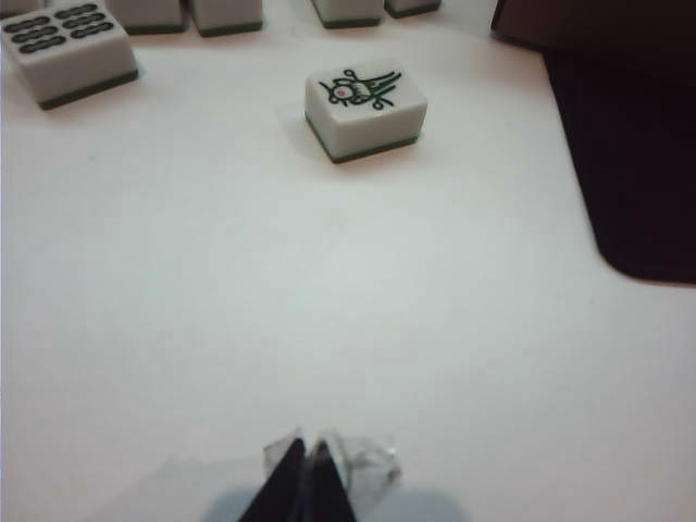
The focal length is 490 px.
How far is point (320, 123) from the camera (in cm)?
20.7
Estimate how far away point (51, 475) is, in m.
0.135
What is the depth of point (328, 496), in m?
0.080
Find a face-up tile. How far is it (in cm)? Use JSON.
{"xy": [364, 109], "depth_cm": 19.8}
